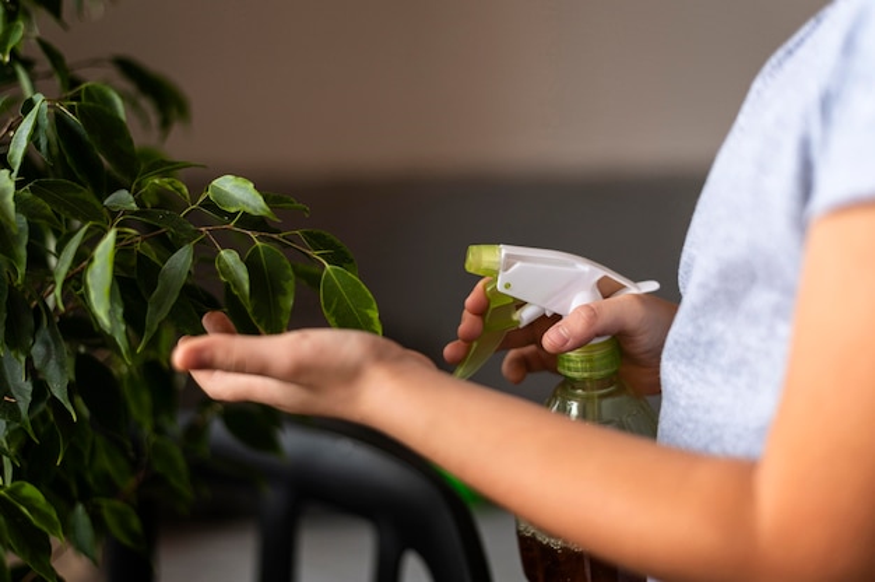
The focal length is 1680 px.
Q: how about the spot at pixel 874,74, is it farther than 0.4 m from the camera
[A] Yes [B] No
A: A
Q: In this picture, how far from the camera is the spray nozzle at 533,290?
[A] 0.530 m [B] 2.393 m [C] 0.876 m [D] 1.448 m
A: C
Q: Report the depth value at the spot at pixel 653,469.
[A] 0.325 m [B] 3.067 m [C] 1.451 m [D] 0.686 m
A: D
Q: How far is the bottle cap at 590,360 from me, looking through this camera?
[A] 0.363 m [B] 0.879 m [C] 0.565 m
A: B
